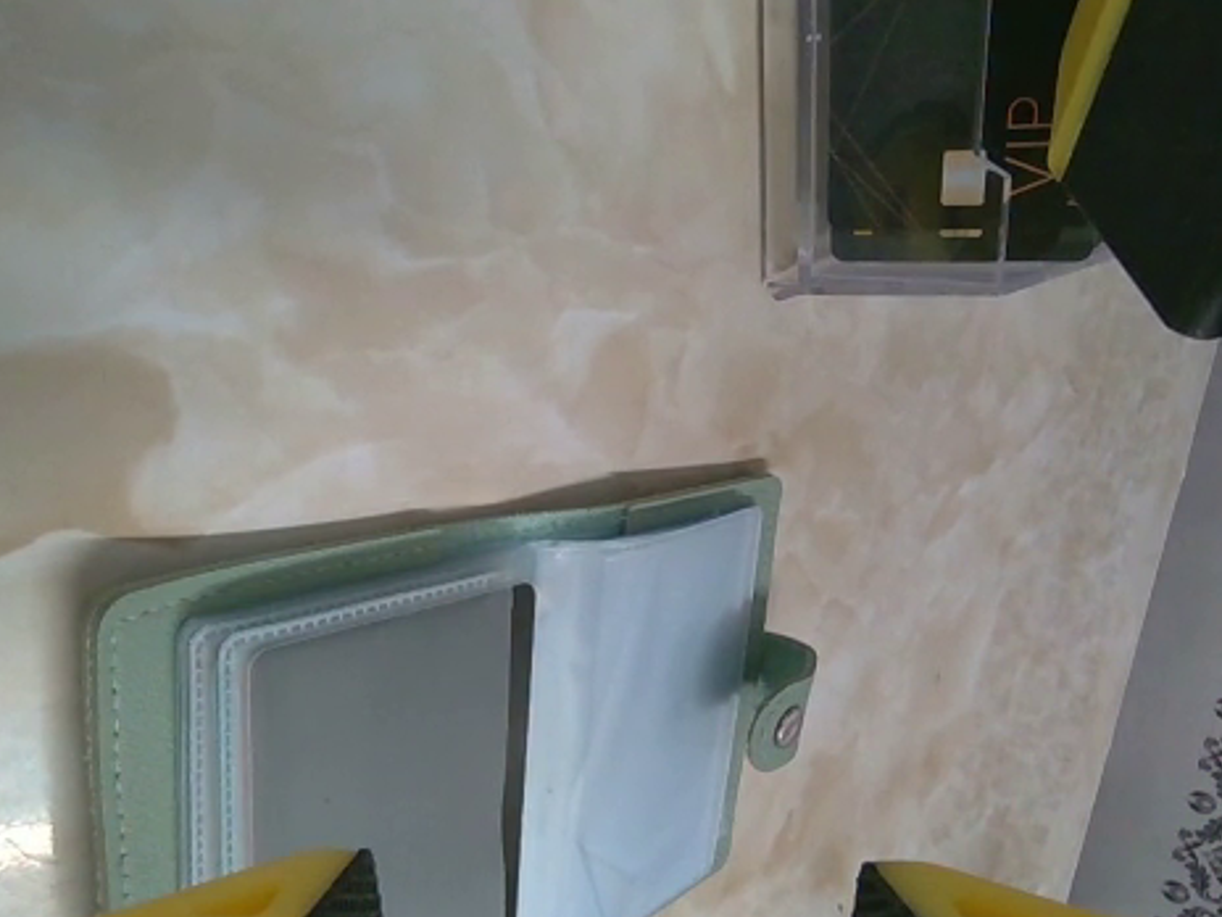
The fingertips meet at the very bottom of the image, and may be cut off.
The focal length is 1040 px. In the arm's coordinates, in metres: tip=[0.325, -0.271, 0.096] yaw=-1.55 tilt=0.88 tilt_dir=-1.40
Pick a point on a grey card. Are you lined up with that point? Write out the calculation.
Grey card: pixel (375, 810)
Where the gripper would land if lowered vertically: (217, 676)
Error right in the image ≈ 0.021 m
Error up in the image ≈ -0.030 m
Image right, in the arm's axes = (cos(yaw), sin(yaw)) = (cos(-1.55), sin(-1.55)) = (0.021, -1.000)
Image up, in the arm's axes = (-sin(yaw), cos(yaw)) = (1.000, 0.021)
Move = error right · image right + error up · image up = 0.021 · (0.021, -1.000) + (-0.030) · (1.000, 0.021) = (-0.030, -0.022) m
New position = tip + move = (0.325, -0.271) + (-0.030, -0.022) = (0.295, -0.293) m
Length of the move = √((-0.030)² + (-0.022)²) = 0.037 m
Lined up (within 0.02 m)? 0.037 ≥ 0.02, so no
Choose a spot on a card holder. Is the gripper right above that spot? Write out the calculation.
Card holder: pixel (140, 728)
Where the gripper would land if lowered vertically: (217, 676)
Error right in the image ≈ -0.009 m
Error up in the image ≈ -0.006 m
Image right, in the arm's axes = (cos(yaw), sin(yaw)) = (cos(-1.55), sin(-1.55)) = (0.021, -1.000)
Image up, in the arm's axes = (-sin(yaw), cos(yaw)) = (1.000, 0.021)
Move = error right · image right + error up · image up = -0.009 · (0.021, -1.000) + (-0.006) · (1.000, 0.021) = (-0.006, 0.009) m
New position = tip + move = (0.325, -0.271) + (-0.006, 0.009) = (0.319, -0.262) m
Length of the move = √((-0.006)² + 0.009²) = 0.011 m
Lined up (within 0.02 m)? 0.011 < 0.02, so yes
